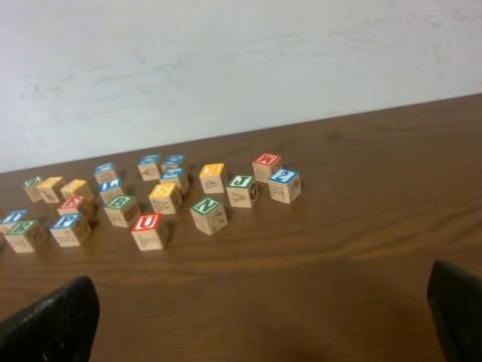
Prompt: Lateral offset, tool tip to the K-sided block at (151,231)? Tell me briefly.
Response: 11.6 cm left.

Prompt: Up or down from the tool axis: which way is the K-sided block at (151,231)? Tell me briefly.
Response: It's down.

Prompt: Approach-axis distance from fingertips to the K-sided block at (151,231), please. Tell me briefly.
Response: 23.4 cm.

